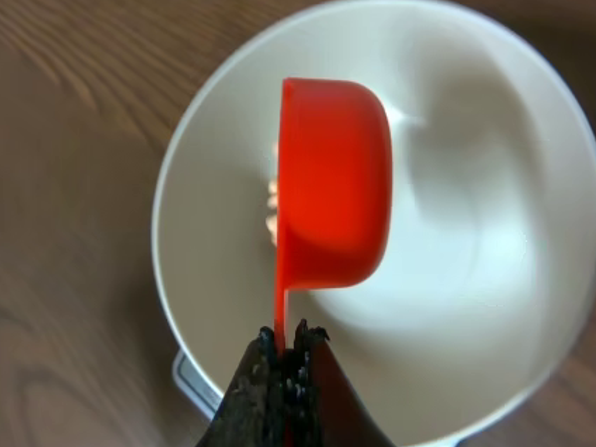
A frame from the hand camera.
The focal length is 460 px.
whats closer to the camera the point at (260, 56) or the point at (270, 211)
That would be the point at (260, 56).
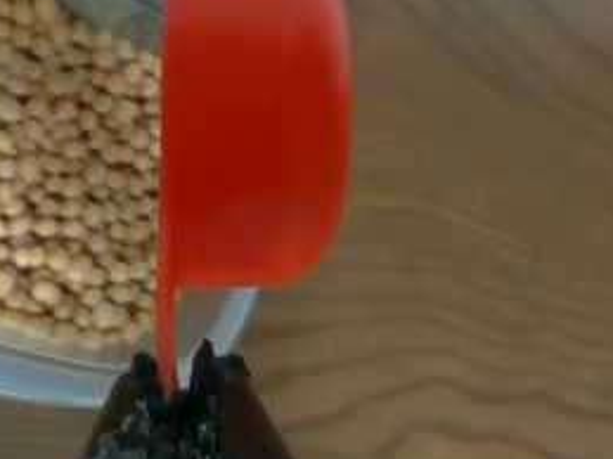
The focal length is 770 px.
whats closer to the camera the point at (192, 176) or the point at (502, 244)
That would be the point at (192, 176).
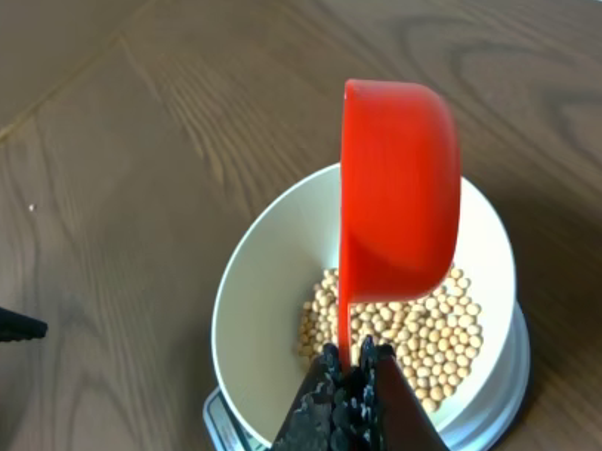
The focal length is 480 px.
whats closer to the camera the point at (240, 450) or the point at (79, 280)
That would be the point at (240, 450).
